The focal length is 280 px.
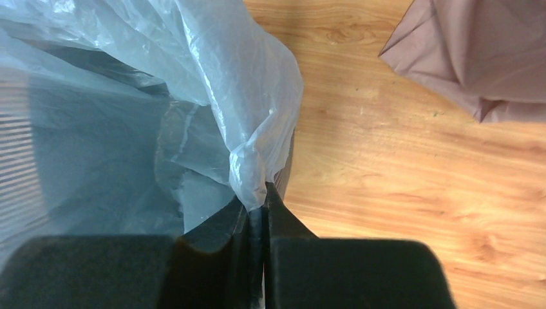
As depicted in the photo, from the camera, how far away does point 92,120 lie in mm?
289

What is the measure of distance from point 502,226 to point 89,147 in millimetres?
517

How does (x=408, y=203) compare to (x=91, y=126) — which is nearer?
(x=91, y=126)

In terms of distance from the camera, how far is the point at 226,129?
118 millimetres

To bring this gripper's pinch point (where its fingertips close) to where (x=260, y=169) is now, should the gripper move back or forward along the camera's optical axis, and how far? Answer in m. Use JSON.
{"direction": "back", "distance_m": 0.036}

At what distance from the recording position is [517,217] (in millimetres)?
359

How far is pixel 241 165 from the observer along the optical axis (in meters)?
0.11

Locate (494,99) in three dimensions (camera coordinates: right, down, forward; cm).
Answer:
(20.4, -4.9, 25.0)

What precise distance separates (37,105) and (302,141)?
0.30 meters

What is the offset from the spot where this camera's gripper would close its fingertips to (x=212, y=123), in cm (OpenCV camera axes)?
(-6.5, -5.5, 19.1)

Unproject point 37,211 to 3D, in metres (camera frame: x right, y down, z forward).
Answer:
(-0.211, 0.053, 0.248)

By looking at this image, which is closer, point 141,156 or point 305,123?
point 141,156

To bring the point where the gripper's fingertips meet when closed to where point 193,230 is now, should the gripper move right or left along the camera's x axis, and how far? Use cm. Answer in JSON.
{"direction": "left", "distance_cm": 1.7}

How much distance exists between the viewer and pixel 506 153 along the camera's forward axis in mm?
346

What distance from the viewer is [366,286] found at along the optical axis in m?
0.03

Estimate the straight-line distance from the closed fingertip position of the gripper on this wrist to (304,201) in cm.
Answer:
27.9

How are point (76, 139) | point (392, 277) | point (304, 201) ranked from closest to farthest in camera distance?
point (392, 277) < point (76, 139) < point (304, 201)

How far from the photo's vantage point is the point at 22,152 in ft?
0.78

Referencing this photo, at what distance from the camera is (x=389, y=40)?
13.49 inches

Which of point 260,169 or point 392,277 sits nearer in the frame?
point 392,277

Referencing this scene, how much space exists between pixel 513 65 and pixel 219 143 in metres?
0.30

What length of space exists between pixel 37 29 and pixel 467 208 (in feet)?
1.66

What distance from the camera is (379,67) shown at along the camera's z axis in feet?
1.16

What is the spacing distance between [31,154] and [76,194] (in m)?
0.06

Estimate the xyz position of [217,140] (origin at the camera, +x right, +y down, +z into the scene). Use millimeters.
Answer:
(-65, -16, 341)

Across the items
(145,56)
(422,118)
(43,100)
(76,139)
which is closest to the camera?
(145,56)

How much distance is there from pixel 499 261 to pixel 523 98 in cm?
28.0
